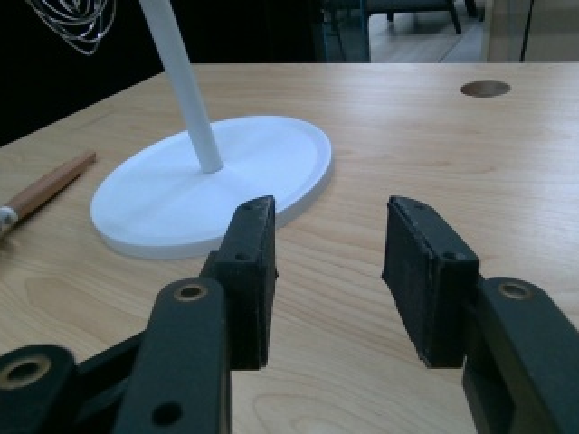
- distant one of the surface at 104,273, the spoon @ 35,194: The spoon @ 35,194
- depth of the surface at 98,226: 12 inches
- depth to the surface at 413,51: 109 inches
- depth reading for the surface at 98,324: 9 inches
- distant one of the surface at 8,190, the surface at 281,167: The surface at 8,190
